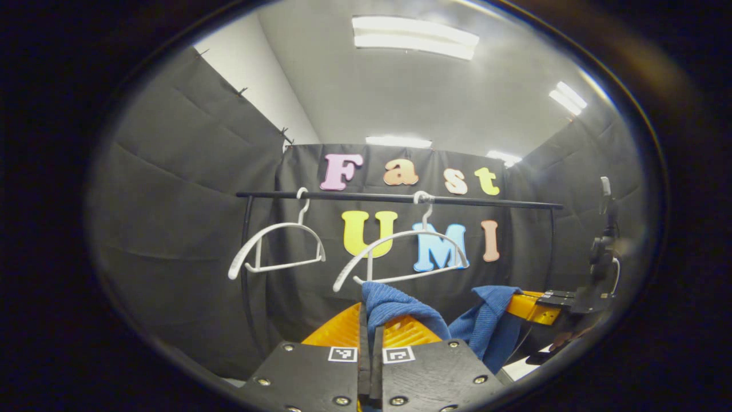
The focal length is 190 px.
Looking at this photo, what's the depth of the spot at column 385, row 92?
Options: 48 cm | 201 cm | 99 cm | 24 cm
201 cm
From where this photo was taken, how far away is the spot at column 376, row 72?
Options: 88 cm | 323 cm | 169 cm | 46 cm
169 cm
Next, the distance between the spot at column 353, row 216 and the spot at column 433, row 163.
Options: 38 cm | 125 cm | 227 cm | 69 cm
69 cm
Of the spot at column 306, row 105 and the spot at column 433, row 163, which one is farther from the camera?
Options: the spot at column 306, row 105 | the spot at column 433, row 163
the spot at column 306, row 105
distance camera the spot at column 458, row 302
Options: 44 cm | 148 cm | 81 cm | 24 cm
81 cm
Camera distance of the spot at column 294, row 317?
Options: 81 cm | 155 cm
81 cm
How much distance separates the camera from the spot at column 353, row 216?
Options: 111 cm | 11 cm | 23 cm | 51 cm
111 cm
